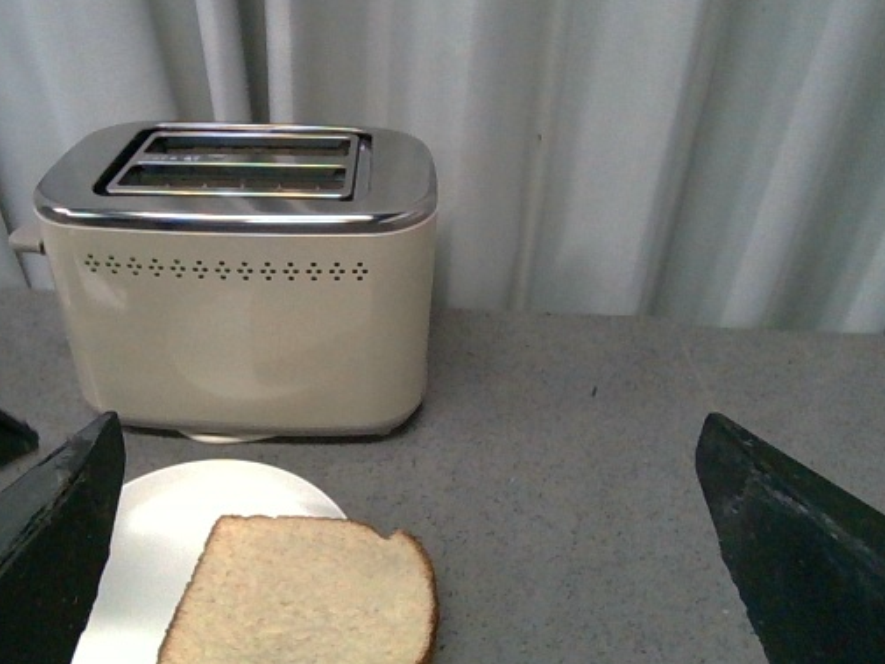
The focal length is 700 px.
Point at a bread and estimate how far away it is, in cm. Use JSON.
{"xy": [293, 600], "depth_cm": 36.3}
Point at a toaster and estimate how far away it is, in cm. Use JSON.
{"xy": [242, 267], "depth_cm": 40.8}
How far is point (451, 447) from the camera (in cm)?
48.9
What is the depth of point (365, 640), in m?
0.34
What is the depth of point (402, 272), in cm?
41.4
